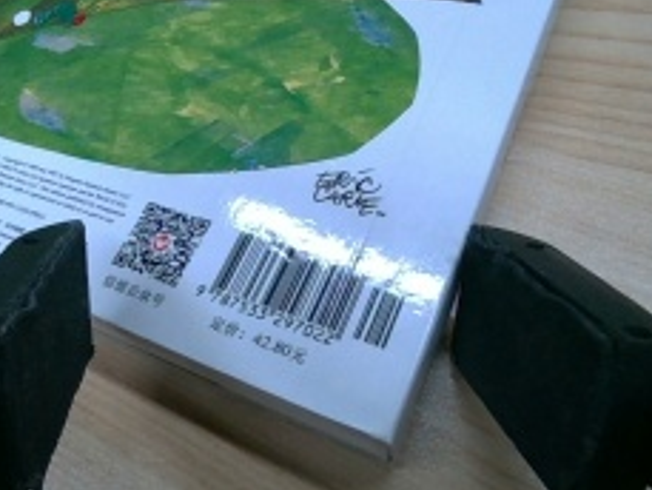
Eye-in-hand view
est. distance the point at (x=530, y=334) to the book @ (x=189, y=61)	8.5 cm
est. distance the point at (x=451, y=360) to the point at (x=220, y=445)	4.3 cm
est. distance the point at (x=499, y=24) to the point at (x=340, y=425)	7.8 cm
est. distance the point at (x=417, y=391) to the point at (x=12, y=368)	6.0 cm
